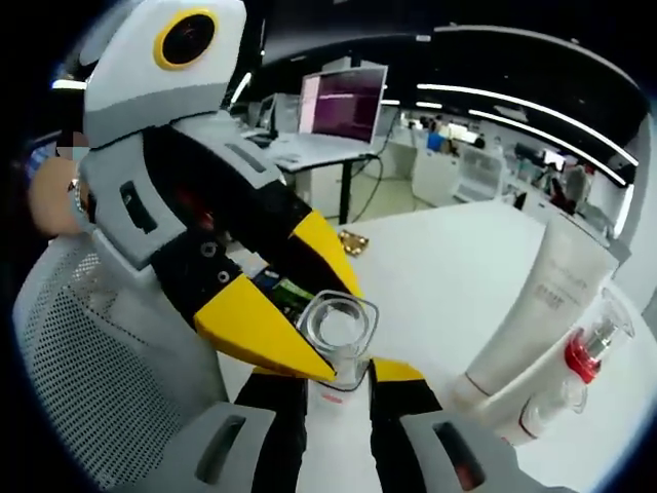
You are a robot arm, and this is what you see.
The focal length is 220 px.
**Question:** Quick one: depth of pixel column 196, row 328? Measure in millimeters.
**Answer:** roughly 51 mm

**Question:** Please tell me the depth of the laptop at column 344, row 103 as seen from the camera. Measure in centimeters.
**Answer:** roughly 50.1 cm

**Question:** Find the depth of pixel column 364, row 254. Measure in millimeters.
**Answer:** roughly 364 mm

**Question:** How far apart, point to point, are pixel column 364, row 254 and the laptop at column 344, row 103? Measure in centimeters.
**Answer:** roughly 44.9 cm

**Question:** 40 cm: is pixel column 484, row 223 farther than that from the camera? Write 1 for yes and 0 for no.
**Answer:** 1

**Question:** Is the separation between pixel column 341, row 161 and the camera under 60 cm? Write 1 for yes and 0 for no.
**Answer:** 1

